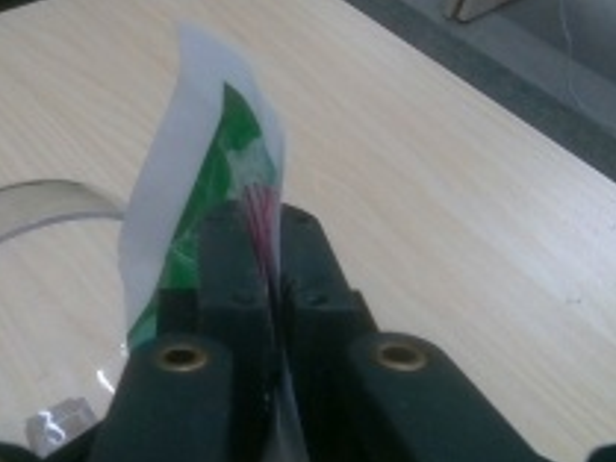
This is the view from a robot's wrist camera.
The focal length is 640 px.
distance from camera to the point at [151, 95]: 421 mm
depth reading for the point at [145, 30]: 465 mm
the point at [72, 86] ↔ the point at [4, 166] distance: 83 mm
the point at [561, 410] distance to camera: 344 mm
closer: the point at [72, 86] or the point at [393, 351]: the point at [393, 351]
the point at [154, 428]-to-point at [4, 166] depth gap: 299 mm
